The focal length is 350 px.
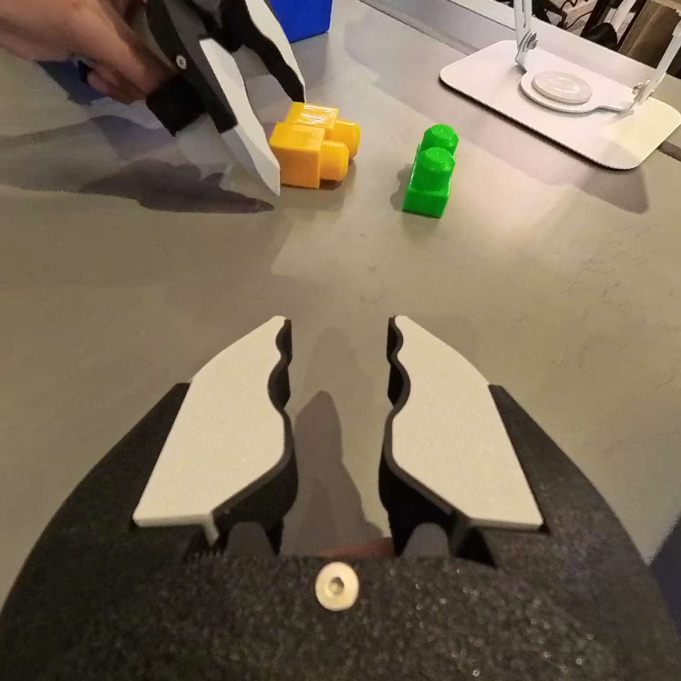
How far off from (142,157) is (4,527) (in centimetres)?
27.0

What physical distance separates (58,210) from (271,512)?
0.956ft

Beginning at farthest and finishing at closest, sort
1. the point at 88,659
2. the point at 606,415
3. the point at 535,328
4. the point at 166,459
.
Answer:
the point at 535,328 → the point at 606,415 → the point at 166,459 → the point at 88,659

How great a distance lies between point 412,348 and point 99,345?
0.611ft

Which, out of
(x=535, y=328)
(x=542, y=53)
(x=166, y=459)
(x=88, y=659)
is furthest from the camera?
(x=542, y=53)

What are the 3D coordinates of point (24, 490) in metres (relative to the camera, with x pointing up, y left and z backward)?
(-0.070, 0.146, -0.161)

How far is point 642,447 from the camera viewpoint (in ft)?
0.622

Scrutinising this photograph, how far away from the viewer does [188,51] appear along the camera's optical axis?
0.181 meters

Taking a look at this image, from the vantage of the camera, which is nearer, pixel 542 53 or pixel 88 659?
pixel 88 659

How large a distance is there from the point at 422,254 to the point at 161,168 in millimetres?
220

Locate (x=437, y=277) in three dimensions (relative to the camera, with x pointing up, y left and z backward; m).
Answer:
(0.043, -0.068, -0.243)

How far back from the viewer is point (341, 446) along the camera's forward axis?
0.180 metres

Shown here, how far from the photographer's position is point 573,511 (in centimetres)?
6.2

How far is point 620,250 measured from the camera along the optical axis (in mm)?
269

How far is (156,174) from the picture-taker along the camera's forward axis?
280 mm

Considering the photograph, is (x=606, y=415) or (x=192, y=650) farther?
(x=606, y=415)

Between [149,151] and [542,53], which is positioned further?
[542,53]

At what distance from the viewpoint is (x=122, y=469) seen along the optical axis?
0.228 feet

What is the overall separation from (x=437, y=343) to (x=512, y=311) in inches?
5.95

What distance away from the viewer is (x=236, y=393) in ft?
0.291

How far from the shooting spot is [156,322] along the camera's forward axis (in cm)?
21.1

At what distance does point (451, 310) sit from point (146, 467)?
0.659 ft

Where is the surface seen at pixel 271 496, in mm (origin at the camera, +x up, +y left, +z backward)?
(-31, 14, -70)
